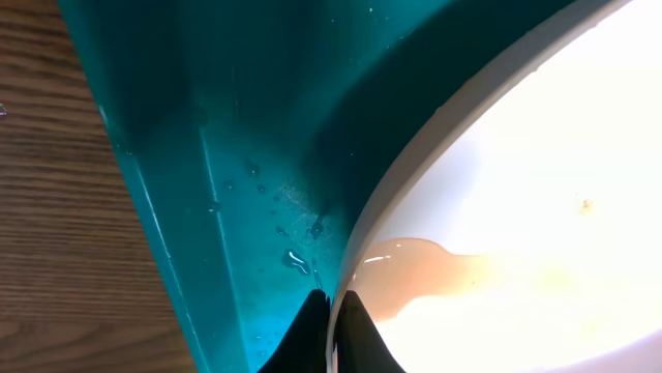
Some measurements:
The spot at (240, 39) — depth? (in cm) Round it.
8 cm
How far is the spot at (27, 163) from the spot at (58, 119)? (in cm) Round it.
2 cm
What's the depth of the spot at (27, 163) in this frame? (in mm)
97 mm
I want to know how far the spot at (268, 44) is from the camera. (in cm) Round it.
8 cm
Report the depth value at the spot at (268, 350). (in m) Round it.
0.16 m
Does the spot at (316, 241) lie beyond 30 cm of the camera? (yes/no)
no
